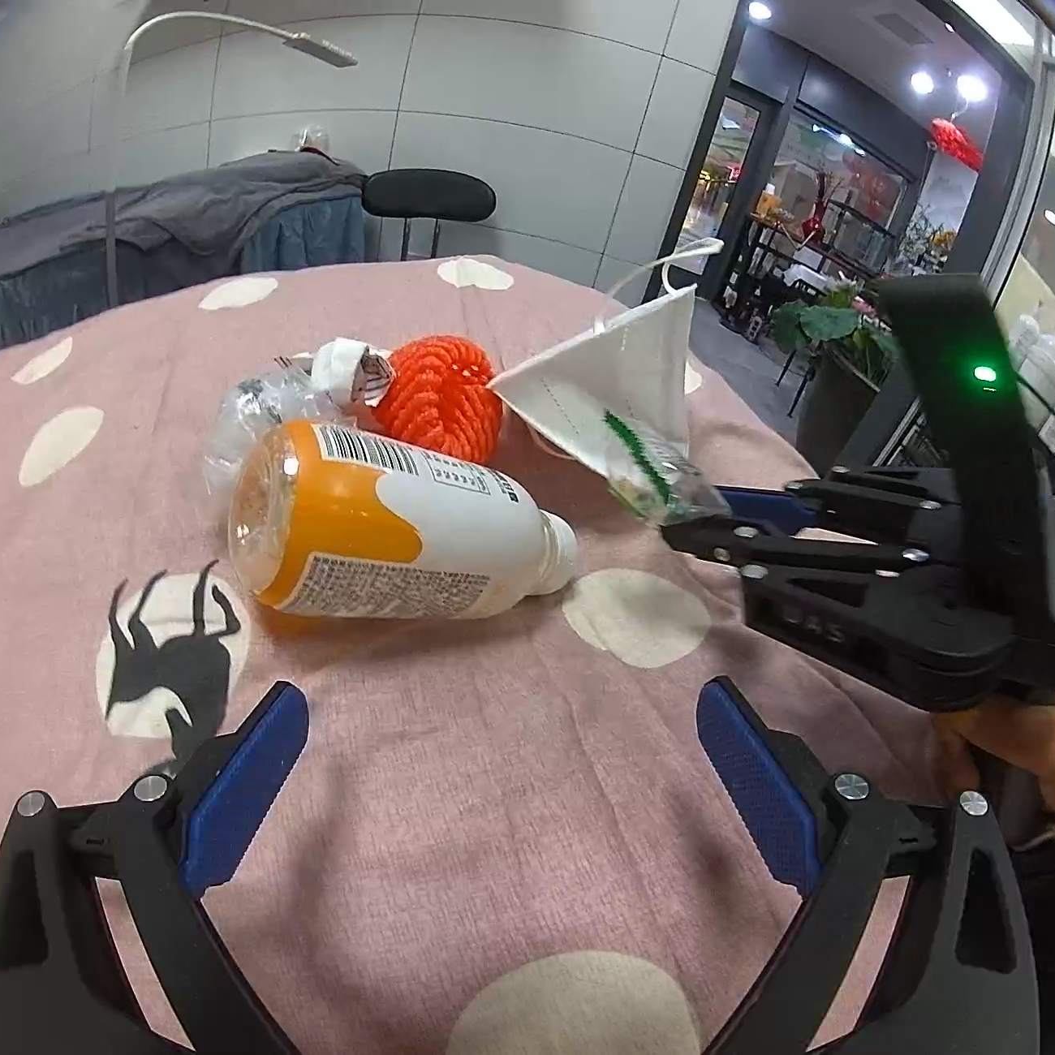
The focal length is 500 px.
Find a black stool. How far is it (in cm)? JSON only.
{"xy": [405, 195], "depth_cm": 93.4}
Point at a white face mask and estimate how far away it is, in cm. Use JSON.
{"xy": [626, 368], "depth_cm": 22.6}
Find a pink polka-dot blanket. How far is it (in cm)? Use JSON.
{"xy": [504, 847], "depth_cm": 12.2}
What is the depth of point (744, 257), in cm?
331.6
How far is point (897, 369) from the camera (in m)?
1.20
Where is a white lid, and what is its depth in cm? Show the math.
Location: (563, 547)
Edge pixels: (551, 593), (562, 519)
Apparent span = sqrt((562 - 551)^2 + (593 - 519)^2) = 75 px
Real span ≈ 3.3 cm
Distance = focal length * real span / apparent span = 500 * 3.3 / 75 = 22.0 cm
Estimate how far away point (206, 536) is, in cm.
18.2
